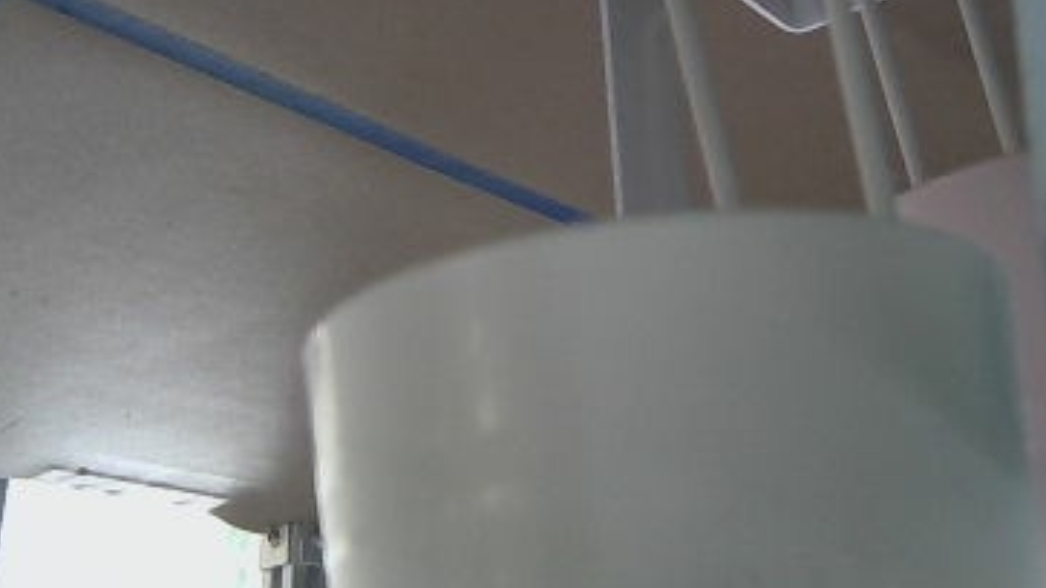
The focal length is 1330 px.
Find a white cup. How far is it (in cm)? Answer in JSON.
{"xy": [681, 563], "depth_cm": 9.5}
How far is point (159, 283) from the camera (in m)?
0.46
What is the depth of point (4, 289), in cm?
45.7
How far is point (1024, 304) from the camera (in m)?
0.22
